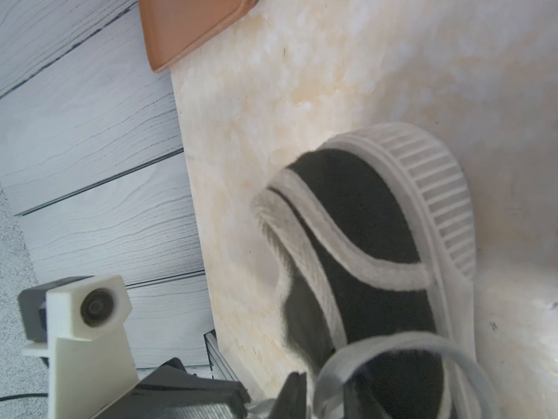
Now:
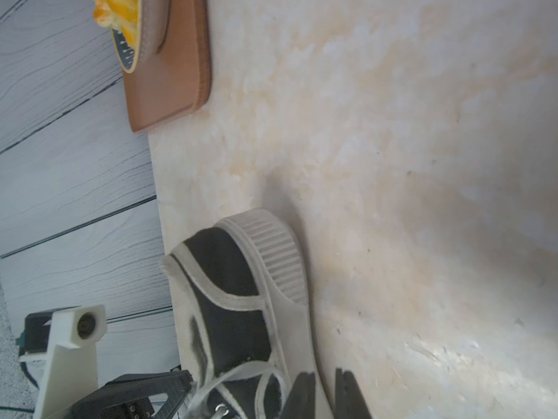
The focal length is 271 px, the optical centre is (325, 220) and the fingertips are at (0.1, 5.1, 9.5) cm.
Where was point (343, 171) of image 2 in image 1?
out of view
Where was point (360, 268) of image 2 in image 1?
out of view
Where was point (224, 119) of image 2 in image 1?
[287, 20]
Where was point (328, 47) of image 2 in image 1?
out of view
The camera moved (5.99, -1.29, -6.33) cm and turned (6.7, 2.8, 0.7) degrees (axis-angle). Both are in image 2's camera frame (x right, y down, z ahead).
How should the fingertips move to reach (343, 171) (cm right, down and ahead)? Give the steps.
Same point in image 1: out of view, so can't triangulate
Depth ≈ 15.6 cm
Right of the camera ≈ 1.0 cm
Down from the camera ≈ -2.6 cm
Offset = (right, down, depth) − fingertips = (1.0, -2.6, 15.6) − (0.1, 5.1, 9.5) = (0.9, -7.7, 6.1) cm
Between the fingers? no
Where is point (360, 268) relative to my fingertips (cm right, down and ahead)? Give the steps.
Same point in image 1: out of view, so can't triangulate
Depth ≈ 15.7 cm
Right of the camera ≈ 2.0 cm
Down from the camera ≈ 2.6 cm
Offset = (right, down, depth) − fingertips = (2.0, 2.6, 15.7) − (0.1, 5.1, 9.5) = (1.9, -2.5, 6.2) cm
Between the fingers? no
